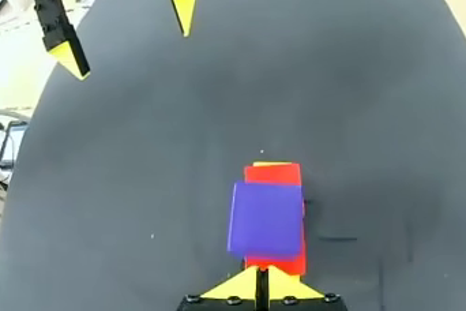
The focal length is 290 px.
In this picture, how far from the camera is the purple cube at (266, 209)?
139 millimetres
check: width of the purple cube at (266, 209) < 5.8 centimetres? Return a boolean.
True
